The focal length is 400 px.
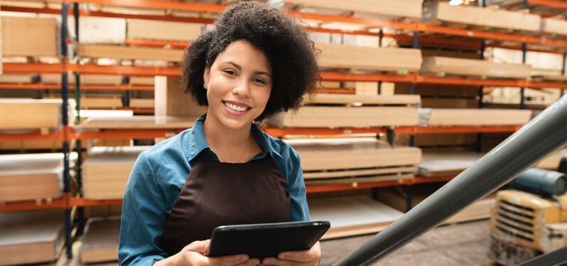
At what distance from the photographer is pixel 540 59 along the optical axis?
14.0m

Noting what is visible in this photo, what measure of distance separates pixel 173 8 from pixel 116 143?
2456mm

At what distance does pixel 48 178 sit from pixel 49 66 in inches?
42.7

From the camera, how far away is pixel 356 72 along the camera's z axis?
488 centimetres

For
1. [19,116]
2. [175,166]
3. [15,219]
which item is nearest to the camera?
[175,166]

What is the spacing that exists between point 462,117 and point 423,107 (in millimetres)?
1040

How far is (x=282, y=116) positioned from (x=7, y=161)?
3141mm

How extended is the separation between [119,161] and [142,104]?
3.86 meters

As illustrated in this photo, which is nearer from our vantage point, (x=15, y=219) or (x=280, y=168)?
(x=280, y=168)

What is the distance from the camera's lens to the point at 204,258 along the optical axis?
46.8 inches

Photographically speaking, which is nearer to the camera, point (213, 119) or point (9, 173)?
point (213, 119)

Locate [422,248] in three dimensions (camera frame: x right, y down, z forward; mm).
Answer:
(1622, 1348, 4613)

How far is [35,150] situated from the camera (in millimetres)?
7090

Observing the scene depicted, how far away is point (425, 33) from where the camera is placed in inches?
230

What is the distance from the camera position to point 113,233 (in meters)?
4.39

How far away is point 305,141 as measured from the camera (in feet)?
18.0

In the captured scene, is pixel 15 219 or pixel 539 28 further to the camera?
pixel 539 28

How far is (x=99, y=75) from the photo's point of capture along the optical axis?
7547mm

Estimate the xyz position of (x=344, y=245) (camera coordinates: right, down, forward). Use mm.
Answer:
(717, 1329, 4664)

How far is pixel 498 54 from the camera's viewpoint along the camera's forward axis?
43.0 feet

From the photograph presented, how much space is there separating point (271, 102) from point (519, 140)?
1.26 metres

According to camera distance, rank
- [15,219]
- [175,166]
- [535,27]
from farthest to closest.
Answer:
[535,27] > [15,219] > [175,166]

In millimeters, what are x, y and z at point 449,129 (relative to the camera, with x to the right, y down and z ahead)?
(2255, -43, 5371)
